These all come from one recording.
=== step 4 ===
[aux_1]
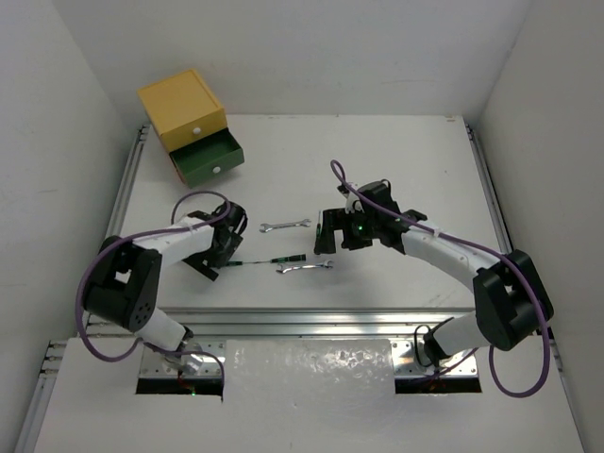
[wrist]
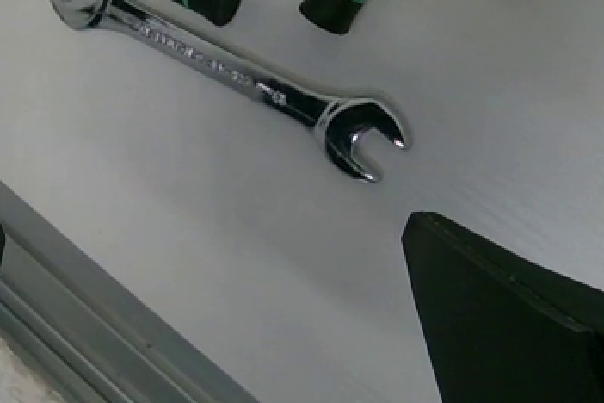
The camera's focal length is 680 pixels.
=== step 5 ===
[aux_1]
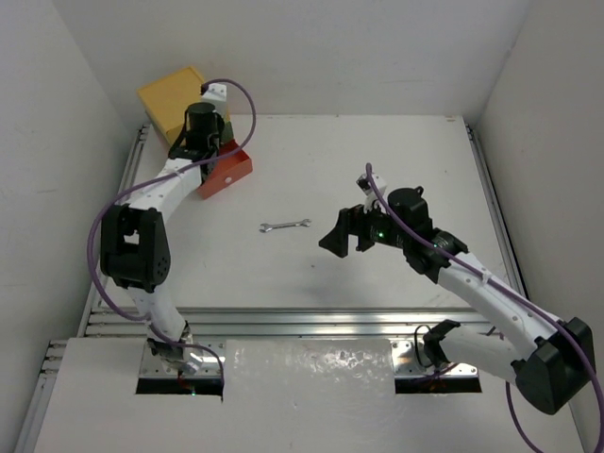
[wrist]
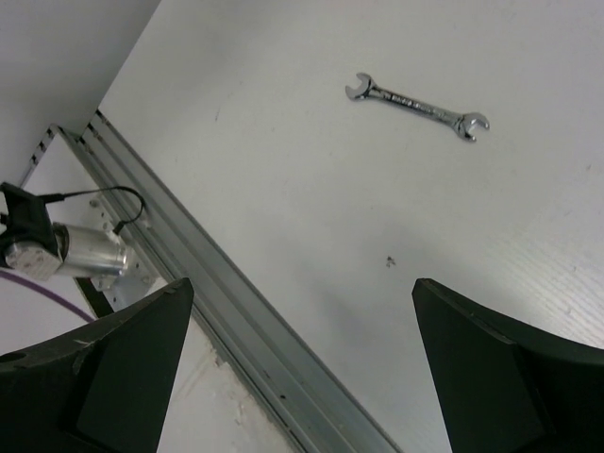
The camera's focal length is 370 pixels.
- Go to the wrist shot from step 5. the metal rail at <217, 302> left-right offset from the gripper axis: 10.1 centimeters left
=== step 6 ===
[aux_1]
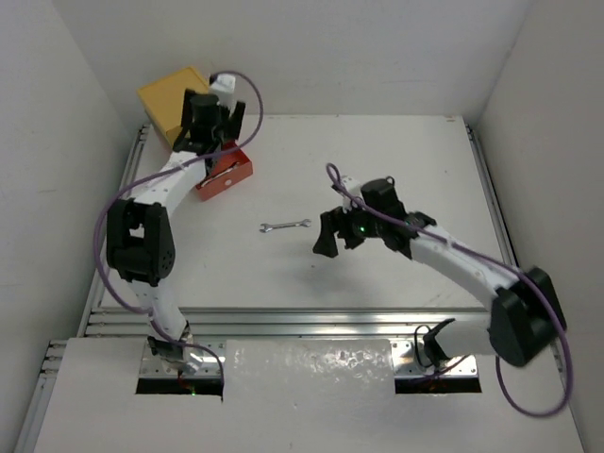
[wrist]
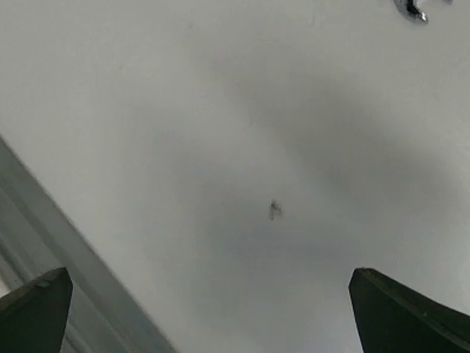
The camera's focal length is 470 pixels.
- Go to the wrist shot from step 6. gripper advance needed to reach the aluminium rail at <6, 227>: 16.4 centimeters
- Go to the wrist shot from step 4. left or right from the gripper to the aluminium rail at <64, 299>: left
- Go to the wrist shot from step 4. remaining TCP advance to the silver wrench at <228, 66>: 9.7 centimeters
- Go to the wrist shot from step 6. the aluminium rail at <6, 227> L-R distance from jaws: 16.8 centimeters left
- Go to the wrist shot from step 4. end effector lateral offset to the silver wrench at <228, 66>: 0.9 centimeters right
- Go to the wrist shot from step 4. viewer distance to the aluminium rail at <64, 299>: 33.2 centimeters
